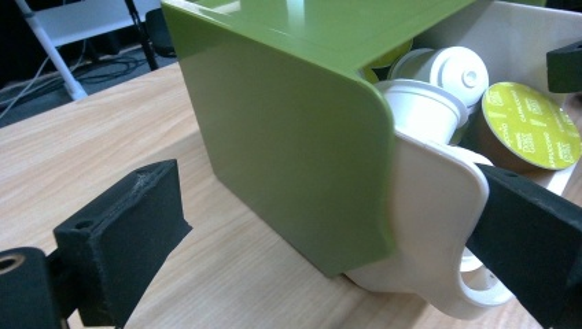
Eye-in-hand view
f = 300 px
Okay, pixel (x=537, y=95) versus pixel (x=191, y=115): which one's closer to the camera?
pixel (x=537, y=95)
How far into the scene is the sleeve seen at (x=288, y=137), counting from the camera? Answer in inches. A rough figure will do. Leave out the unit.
5
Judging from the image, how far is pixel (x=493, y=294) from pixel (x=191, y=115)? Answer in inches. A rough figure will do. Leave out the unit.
11
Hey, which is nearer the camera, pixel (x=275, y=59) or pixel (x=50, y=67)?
pixel (x=275, y=59)
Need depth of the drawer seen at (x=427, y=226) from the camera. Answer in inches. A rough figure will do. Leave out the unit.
3
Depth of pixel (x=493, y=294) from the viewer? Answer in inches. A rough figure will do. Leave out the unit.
4
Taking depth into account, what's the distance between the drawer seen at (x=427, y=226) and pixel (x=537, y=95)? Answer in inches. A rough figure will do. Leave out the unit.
5
